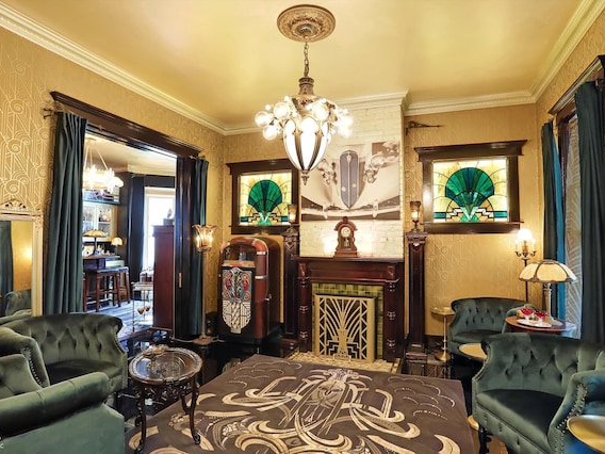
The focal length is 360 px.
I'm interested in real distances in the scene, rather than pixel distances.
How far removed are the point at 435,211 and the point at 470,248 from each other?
2.21 ft

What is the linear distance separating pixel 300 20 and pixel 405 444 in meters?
3.40

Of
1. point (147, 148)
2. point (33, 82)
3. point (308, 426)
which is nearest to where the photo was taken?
point (308, 426)

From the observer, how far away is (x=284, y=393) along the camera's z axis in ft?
10.9

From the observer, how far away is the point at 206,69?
4.06 meters

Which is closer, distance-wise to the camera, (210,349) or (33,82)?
(33,82)

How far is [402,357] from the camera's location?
451 centimetres

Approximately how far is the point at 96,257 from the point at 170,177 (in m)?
2.59

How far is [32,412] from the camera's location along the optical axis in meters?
1.79

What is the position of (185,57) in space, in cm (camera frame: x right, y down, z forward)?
(-120, -176, 377)

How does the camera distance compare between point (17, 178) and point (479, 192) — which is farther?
point (479, 192)

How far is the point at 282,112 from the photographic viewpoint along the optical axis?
106 inches

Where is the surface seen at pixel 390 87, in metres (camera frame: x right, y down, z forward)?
(1.09, -1.73, 4.47)

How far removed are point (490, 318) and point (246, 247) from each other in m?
3.26

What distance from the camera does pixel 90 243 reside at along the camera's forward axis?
8423 millimetres

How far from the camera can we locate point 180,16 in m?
3.07

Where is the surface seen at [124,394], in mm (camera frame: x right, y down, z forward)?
(-1699, 1599, 3491)

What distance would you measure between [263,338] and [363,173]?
2.70 m

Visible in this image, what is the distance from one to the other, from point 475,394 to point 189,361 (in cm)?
210

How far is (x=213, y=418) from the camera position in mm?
2895

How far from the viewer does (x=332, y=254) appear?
5050mm

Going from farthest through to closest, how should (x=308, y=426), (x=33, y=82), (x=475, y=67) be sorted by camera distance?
(x=475, y=67) → (x=33, y=82) → (x=308, y=426)
